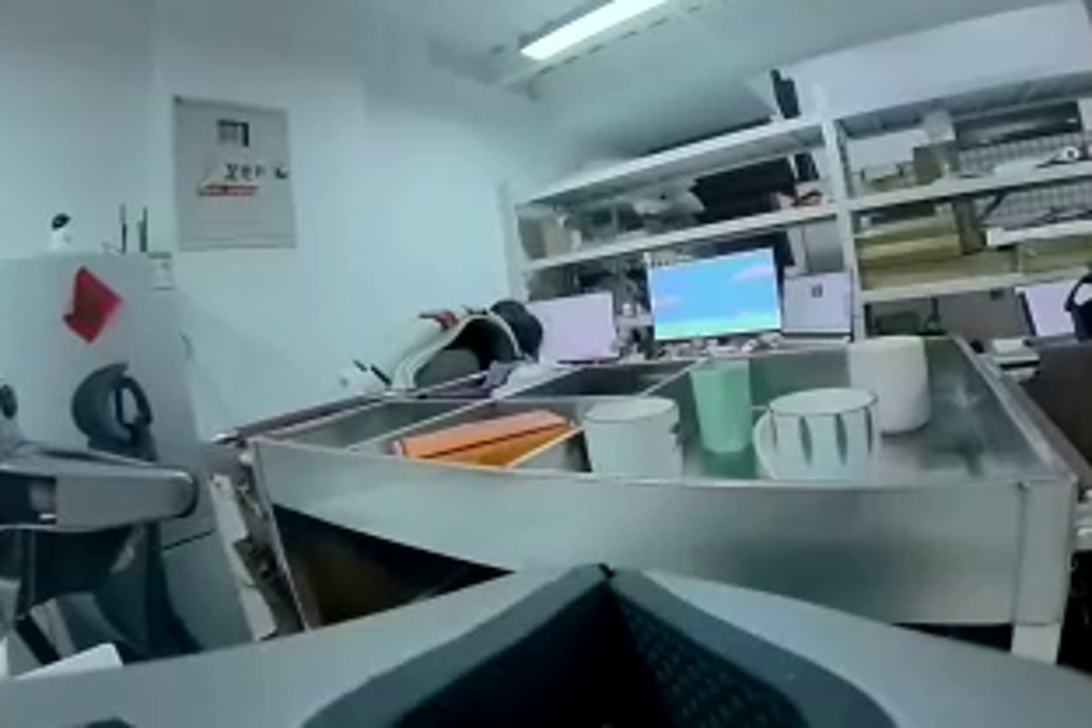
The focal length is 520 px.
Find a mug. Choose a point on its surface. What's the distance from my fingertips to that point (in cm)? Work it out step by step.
Where the fingertips would meet: pixel (578, 564), depth ≈ 10.7 cm
Mug: pixel (638, 428), depth ≈ 39.3 cm
Forward = object depth - fingertip depth = 39.3 - 10.7 = 28.6 cm
Right of the fingertips ≈ 2.8 cm
Down from the fingertips ≈ 3.2 cm
Distance = √(forward² + right² + down²) = √(28.6² + 2.8² + 3.2²) = 28.9 cm
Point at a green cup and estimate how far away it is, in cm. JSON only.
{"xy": [722, 386], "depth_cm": 54.7}
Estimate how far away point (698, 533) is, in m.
0.283
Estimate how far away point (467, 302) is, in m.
2.978
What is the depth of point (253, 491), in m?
0.594
